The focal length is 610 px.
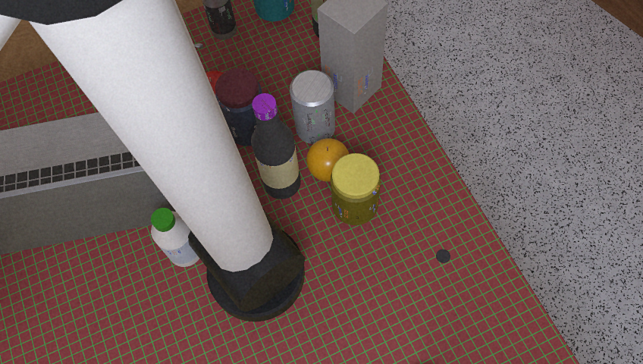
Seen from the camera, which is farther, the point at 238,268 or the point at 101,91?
the point at 238,268

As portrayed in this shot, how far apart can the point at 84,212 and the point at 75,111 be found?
27.7 centimetres

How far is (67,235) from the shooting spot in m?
0.92

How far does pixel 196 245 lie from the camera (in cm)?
79.5

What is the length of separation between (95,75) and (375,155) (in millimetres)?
664

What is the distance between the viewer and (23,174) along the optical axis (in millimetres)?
990

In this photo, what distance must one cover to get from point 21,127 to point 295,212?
1.610ft

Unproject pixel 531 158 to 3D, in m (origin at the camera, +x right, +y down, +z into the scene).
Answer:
(0.649, -0.074, 1.883)

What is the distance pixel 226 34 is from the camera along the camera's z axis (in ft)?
3.60

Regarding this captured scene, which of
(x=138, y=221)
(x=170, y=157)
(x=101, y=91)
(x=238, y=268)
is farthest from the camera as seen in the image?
(x=138, y=221)

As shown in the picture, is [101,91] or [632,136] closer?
[101,91]

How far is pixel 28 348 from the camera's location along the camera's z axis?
2.891 ft

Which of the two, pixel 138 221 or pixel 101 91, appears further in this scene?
pixel 138 221

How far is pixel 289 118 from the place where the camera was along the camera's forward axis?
1.03 m

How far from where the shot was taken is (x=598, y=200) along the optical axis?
1814 mm

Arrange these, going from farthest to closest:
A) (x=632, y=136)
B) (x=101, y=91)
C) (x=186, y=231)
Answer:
(x=632, y=136) > (x=186, y=231) > (x=101, y=91)

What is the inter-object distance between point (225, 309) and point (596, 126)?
4.912 ft

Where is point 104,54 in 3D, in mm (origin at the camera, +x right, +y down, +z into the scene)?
(-125, -73, 350)

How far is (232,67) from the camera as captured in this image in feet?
3.54

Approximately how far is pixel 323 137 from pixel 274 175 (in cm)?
13.7

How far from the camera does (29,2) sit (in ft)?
0.89

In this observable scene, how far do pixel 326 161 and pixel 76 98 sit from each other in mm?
471

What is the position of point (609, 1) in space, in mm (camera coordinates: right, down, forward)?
(999, -628, 2120)
